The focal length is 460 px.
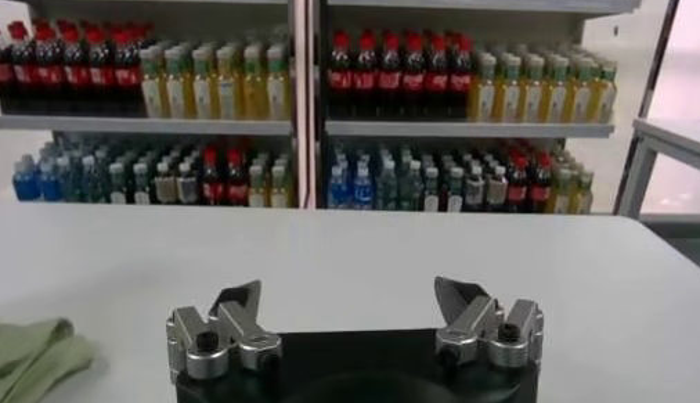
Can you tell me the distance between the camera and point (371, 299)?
426 mm

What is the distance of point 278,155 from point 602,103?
3.406 ft

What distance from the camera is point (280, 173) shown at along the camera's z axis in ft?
4.71

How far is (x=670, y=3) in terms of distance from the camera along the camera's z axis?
1.19m

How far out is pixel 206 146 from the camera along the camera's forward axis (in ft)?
5.32

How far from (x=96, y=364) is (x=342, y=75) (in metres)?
1.13

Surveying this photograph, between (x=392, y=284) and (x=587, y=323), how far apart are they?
0.591ft

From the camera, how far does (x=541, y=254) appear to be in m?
0.51

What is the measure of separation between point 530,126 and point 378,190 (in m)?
0.50

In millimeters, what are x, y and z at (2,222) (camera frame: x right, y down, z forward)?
(-417, 25, 553)

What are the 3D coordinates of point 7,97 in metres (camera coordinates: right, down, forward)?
(-1.008, -0.304, 1.375)

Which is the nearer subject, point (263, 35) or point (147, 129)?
point (147, 129)

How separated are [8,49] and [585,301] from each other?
1580mm

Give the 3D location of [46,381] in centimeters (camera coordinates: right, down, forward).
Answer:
(-21.5, 12.7, 32.2)

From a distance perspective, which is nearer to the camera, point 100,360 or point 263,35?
point 100,360

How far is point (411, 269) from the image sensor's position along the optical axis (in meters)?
0.48

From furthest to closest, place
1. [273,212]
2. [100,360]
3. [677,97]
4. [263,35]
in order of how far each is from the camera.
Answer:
[677,97] > [263,35] > [273,212] > [100,360]

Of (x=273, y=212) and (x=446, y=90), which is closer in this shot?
(x=273, y=212)

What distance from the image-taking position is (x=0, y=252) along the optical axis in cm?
48.9

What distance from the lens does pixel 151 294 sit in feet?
1.40

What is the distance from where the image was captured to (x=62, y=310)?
15.79 inches

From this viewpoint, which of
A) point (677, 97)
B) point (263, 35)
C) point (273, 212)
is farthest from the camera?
point (677, 97)

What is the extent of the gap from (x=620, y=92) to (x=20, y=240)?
1528 millimetres
